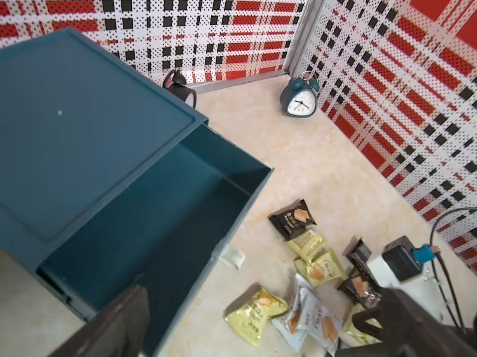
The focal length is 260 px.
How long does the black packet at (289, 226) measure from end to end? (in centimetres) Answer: Probably 7.1 cm.
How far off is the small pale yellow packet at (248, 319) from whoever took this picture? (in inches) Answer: 14.5 in or so.
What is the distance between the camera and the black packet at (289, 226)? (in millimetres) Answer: Around 477 mm.
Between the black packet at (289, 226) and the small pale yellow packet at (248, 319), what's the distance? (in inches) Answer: Just about 6.4 in.
